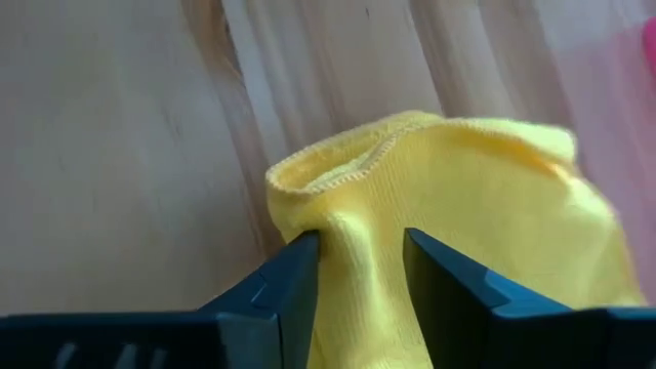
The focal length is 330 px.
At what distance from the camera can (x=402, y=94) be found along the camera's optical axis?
0.16m

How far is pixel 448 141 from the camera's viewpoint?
126mm

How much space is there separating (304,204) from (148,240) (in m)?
0.06

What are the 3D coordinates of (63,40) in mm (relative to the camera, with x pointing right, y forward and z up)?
(-94, 115, 51)

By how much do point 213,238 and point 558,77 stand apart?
0.21 meters

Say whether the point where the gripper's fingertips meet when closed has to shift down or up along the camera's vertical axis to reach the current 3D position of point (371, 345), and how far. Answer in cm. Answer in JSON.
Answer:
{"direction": "down", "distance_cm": 3.6}

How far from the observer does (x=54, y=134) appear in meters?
0.11

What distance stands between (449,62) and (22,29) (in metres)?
0.18

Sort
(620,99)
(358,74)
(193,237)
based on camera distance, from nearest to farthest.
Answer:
(193,237) → (358,74) → (620,99)

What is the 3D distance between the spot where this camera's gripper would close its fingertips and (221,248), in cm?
5.2

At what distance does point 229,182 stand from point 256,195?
1.1cm

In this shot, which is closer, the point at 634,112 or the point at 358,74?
the point at 358,74

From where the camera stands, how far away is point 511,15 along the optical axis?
7.53 inches

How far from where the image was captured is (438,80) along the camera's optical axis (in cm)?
16.6

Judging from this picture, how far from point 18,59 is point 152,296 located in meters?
0.09

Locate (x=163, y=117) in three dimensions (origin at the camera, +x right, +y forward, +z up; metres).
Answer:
(-0.062, 0.122, 0.025)

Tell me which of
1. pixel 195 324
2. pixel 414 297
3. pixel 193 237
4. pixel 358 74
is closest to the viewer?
pixel 195 324

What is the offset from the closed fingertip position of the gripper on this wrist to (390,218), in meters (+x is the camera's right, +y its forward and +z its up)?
(0.011, 0.011, 0.007)

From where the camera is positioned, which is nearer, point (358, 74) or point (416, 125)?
point (416, 125)

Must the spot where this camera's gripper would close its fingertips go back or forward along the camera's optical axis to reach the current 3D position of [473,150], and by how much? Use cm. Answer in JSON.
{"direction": "forward", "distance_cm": 2.0}

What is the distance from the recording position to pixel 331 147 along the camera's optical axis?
4.75 inches

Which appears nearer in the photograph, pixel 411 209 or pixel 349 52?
pixel 411 209

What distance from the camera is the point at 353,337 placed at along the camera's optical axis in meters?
0.11

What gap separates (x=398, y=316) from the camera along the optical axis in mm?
123

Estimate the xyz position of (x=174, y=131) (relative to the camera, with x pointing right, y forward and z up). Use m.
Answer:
(-0.058, 0.123, 0.020)

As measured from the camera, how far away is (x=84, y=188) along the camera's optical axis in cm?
11.1

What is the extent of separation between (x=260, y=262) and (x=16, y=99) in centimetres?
9.7
